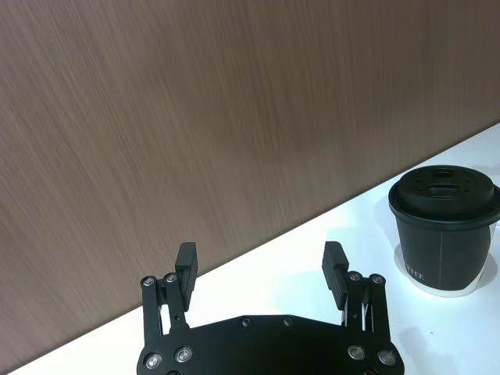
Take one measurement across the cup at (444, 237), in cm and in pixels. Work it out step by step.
Actual size ≈ 12.1 cm
Edges: (444, 166), (444, 295)
Size in pixels = 295 - 166 = 129 px
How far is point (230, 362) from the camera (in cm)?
10.9
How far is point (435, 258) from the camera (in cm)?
26.7
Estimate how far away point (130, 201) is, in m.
0.350
